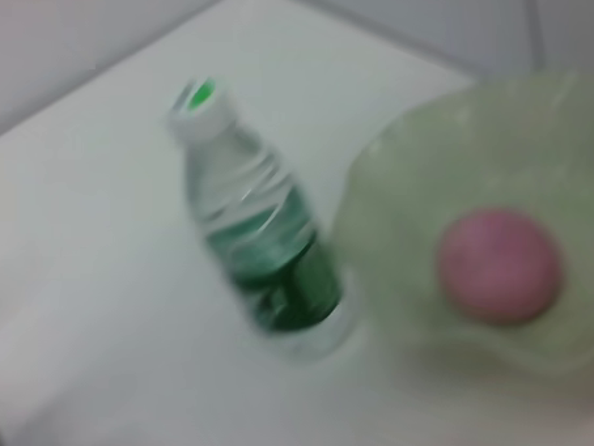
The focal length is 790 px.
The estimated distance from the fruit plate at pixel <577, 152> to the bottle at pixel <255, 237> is two hundred fifteen millimetres.
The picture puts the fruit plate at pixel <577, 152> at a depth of four hundred eighty-two millimetres.
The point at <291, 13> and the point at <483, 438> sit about four hundred eighty-nine millimetres from each other.
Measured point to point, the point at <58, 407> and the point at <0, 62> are three hundred ninety-one millimetres apart.
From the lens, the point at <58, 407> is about four hundred ninety millimetres away.
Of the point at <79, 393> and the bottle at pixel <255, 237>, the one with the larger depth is the point at <79, 393>.
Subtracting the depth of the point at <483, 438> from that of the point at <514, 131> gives one hundred two millimetres.
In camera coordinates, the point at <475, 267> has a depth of four hundred thirteen millimetres.
